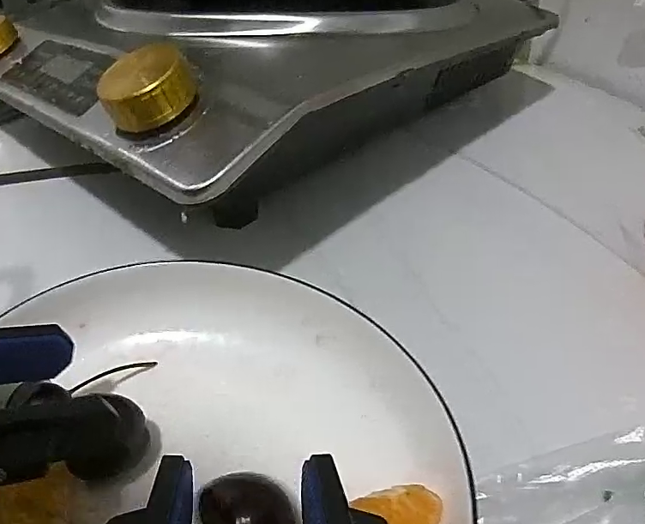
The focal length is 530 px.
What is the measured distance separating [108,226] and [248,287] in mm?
120

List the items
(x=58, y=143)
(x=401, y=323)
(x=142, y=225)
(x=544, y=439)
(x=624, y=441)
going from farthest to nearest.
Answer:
(x=58, y=143)
(x=142, y=225)
(x=401, y=323)
(x=544, y=439)
(x=624, y=441)

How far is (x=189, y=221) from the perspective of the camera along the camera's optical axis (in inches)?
10.77

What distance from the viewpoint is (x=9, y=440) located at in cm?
10.5

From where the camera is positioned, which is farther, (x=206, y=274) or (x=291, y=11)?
(x=291, y=11)

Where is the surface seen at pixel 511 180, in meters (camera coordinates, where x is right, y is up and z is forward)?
(0.122, 0.054, 0.323)

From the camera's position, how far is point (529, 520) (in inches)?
5.44

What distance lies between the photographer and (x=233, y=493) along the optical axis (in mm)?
131

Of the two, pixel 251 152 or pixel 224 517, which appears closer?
pixel 224 517

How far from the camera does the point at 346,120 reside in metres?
0.276

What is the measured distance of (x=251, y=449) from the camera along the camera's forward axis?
0.166 meters

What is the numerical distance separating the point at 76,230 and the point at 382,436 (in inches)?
7.92

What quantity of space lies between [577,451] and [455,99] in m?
0.313

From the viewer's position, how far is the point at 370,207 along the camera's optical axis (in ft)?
0.946

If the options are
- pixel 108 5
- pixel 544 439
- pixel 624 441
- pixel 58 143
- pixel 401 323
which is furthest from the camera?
pixel 58 143

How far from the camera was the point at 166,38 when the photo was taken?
0.275 metres

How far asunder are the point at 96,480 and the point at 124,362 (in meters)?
0.053

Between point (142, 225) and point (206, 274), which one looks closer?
point (206, 274)

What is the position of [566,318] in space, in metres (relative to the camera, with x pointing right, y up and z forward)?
(0.117, -0.023, 0.232)

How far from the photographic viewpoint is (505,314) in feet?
0.761

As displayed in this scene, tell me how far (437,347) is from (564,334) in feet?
0.216

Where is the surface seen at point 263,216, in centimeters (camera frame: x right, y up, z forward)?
(-3.1, 2.4, 27.8)

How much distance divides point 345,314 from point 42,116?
19.8cm
